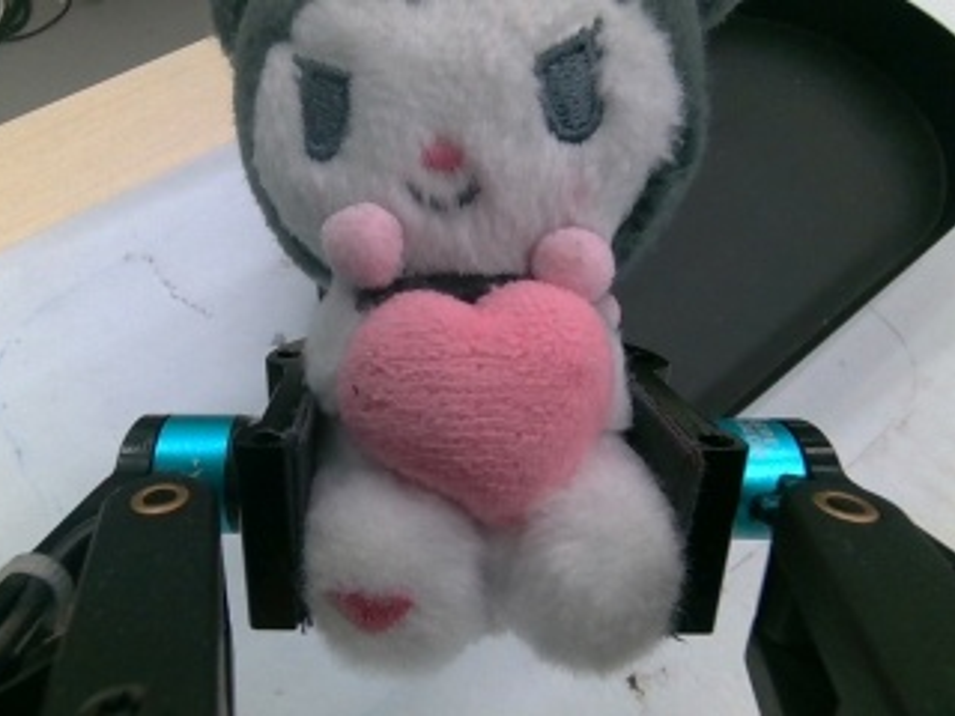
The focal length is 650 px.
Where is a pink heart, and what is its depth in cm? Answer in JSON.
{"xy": [481, 395], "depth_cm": 5.7}
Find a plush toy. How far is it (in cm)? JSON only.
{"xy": [478, 320], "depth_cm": 5.9}
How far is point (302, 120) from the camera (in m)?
0.064
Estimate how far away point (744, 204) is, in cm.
26.8
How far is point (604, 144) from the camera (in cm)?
6.1
